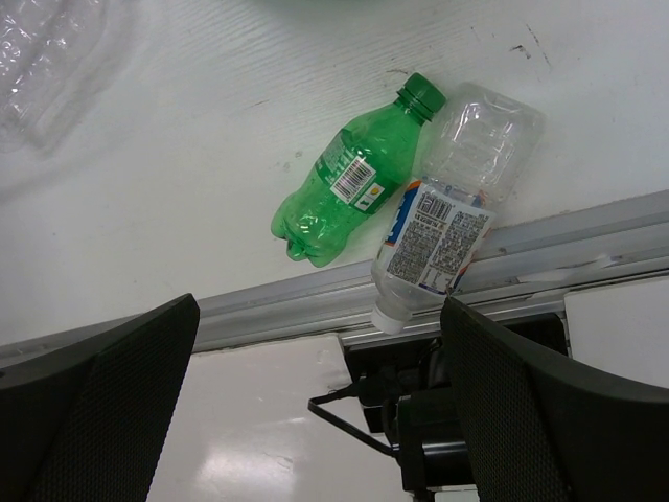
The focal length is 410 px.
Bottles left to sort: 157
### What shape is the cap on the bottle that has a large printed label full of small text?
The cap is round, like a short cylinder.

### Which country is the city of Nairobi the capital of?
Kenya

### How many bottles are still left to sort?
There are 157 bottles left to sort.

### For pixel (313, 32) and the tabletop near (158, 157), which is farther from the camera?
That's the tabletop near (158, 157).

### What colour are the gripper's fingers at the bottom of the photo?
The gripper's fingers are black.

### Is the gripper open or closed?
The gripper is open, with its two fingers spread apart.

